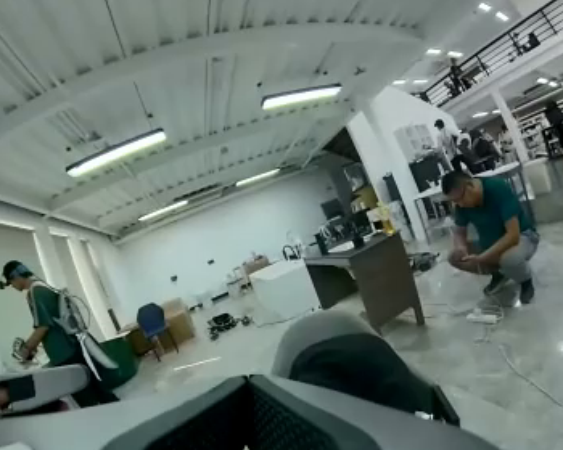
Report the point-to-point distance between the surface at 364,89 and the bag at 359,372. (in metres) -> About 4.65 metres.
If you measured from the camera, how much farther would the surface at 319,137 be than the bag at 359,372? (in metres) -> 4.86 metres, approximately.
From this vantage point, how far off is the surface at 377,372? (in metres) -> It's about 0.47 metres away.
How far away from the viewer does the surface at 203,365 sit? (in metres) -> Approximately 2.35 metres.
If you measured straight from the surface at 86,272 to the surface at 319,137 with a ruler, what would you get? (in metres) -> Looks like 5.54 metres.
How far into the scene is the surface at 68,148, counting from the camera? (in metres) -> Looks like 2.15 metres.
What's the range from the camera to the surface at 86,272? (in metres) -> Roughly 3.64 metres from the viewpoint.
